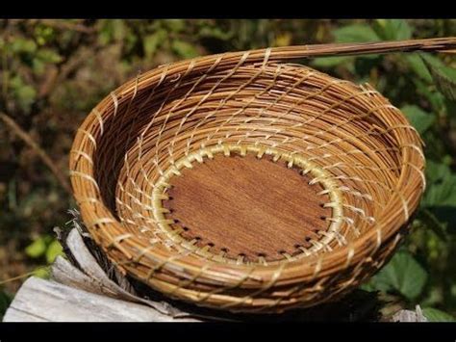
Prompt: real length of the polished wood disc? [millimeters] A rough figure will do. Return JSON.
Response: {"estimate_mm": 74}

Prompt: Where along the depth axis is the polished wood disc, counting from the camera? [millimeters] A rough figure will do. Return JSON.
Response: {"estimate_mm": 564}

